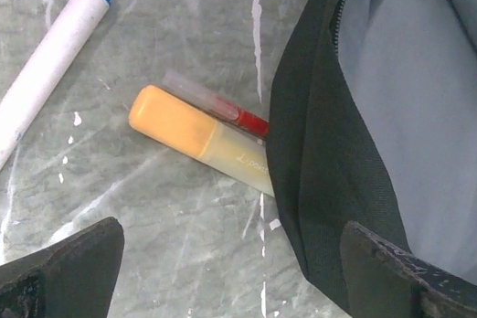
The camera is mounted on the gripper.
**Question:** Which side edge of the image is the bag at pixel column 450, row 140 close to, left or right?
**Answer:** right

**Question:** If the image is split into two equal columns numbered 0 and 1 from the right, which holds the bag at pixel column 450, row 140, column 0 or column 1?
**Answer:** column 0

